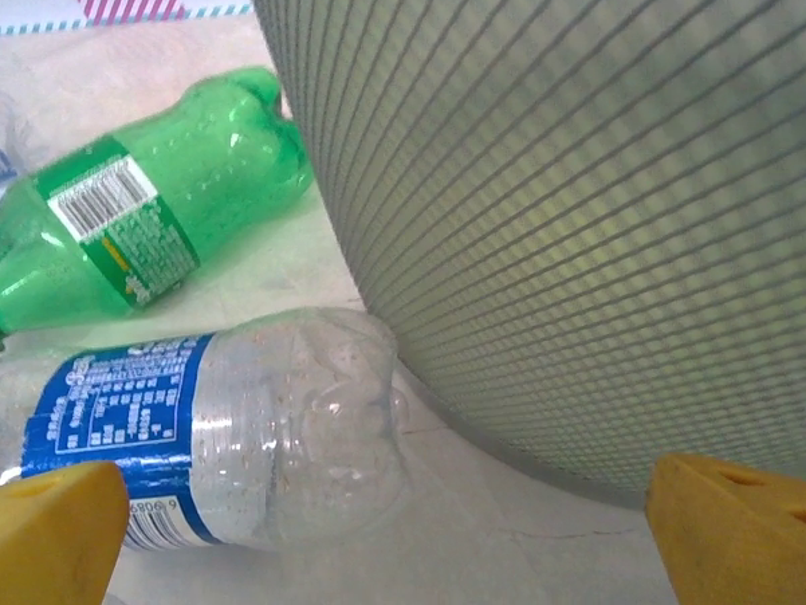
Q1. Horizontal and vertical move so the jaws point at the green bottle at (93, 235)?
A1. left 0.097 meters; up 0.012 meters

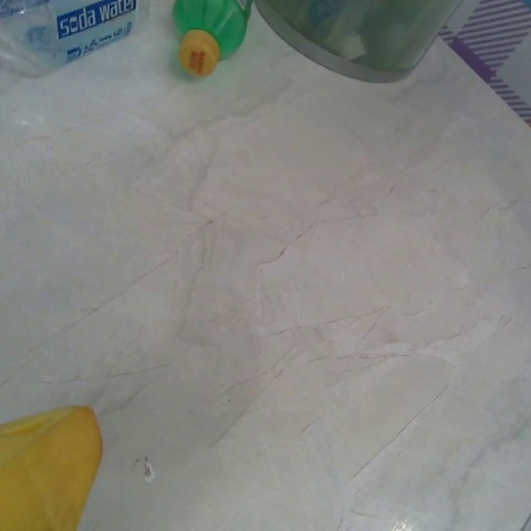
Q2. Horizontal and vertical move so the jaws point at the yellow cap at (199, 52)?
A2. left 0.086 meters; up 0.075 meters

